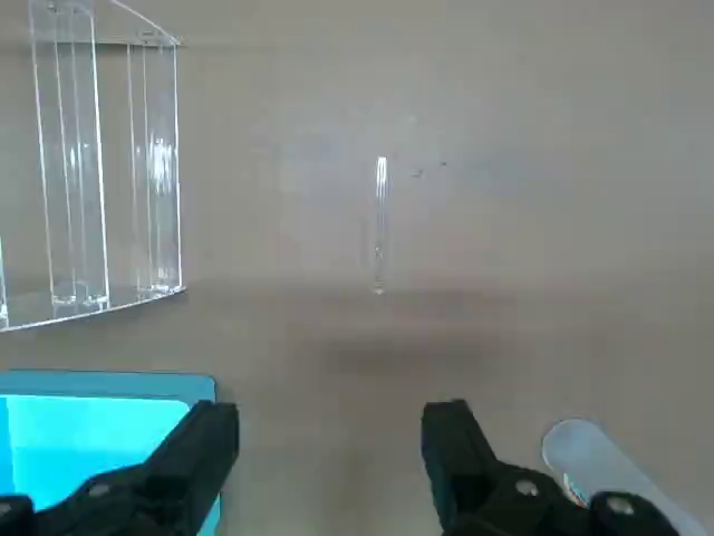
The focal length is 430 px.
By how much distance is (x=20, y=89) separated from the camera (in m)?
0.546

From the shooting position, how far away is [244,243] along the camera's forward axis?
56.4 centimetres

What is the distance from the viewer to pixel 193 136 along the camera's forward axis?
1.793 feet

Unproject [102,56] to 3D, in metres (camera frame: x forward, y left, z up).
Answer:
(0.536, 0.324, 0.271)

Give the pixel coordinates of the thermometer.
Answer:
[382, 223]

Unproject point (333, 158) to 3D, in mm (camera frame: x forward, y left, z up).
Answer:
(545, 35, 145)

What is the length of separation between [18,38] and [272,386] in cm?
54.6

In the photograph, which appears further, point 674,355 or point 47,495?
point 47,495

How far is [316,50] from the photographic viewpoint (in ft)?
1.731

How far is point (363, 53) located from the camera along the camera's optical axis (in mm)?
526

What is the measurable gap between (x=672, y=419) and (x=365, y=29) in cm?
64.8

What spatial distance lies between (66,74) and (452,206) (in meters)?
0.515

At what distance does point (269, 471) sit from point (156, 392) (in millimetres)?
195

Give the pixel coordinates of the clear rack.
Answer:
(145,166)

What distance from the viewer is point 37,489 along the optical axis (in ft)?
2.046

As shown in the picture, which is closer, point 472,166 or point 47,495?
point 472,166

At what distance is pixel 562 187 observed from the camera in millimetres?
541

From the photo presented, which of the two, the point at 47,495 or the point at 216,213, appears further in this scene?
the point at 47,495

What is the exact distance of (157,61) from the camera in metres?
0.535
